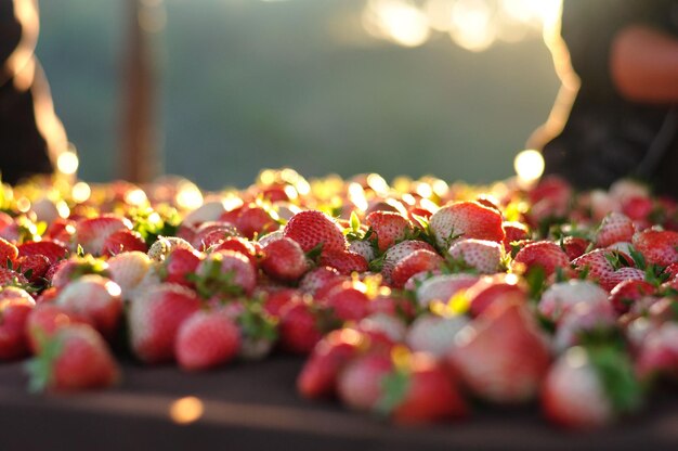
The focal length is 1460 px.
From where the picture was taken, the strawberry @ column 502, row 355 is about 573 mm away.
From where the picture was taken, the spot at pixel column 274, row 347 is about 668 mm away.
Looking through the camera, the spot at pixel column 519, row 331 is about 578 mm away.
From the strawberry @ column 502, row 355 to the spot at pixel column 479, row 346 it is 10 mm.
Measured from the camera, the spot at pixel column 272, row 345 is 662 mm away.
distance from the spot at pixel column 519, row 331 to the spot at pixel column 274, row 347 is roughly 136 mm
